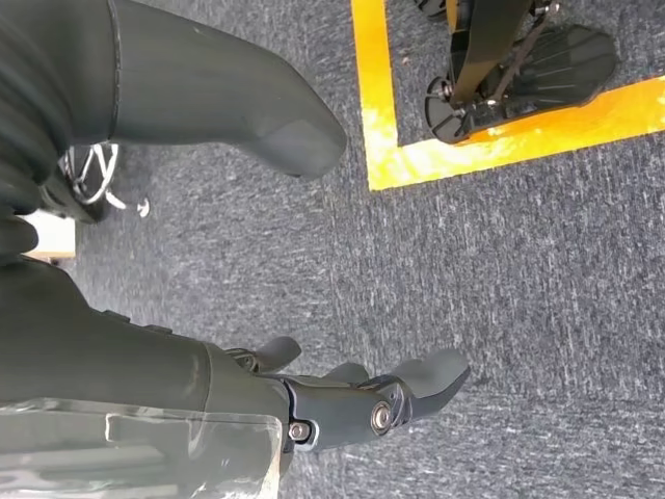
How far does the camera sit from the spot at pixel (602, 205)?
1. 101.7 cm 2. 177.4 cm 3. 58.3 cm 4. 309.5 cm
3.
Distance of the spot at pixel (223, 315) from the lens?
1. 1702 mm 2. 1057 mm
2.
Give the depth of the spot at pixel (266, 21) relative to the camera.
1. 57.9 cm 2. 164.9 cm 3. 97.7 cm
3.
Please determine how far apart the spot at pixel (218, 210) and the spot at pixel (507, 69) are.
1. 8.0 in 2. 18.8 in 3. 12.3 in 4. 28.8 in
4.
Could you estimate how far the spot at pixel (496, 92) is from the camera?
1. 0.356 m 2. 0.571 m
2.
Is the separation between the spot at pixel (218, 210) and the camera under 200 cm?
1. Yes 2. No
1.
